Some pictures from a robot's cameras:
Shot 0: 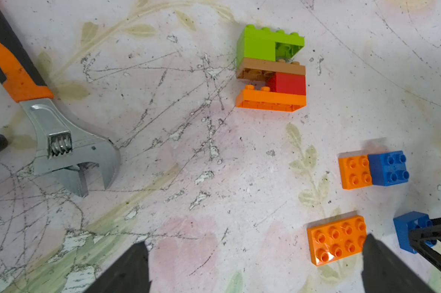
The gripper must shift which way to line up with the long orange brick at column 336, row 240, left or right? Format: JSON {"value": "right"}
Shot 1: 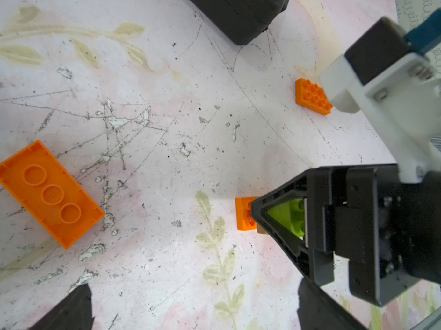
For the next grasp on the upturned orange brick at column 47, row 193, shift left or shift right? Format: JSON {"value": "left"}
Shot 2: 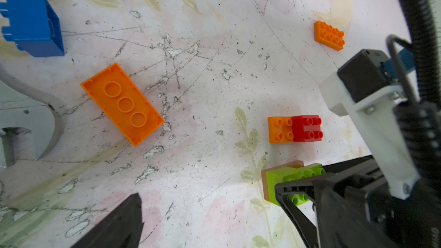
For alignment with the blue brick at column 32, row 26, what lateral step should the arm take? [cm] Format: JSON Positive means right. {"right_cm": -14}
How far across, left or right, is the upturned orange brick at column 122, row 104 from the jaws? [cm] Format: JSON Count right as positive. {"right_cm": -9}
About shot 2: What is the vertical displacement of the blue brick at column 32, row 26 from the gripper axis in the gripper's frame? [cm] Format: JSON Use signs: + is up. {"up_cm": 7}
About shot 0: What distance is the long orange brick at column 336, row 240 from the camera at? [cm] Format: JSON {"value_cm": 25}
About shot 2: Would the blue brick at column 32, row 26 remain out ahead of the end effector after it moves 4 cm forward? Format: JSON {"value": true}
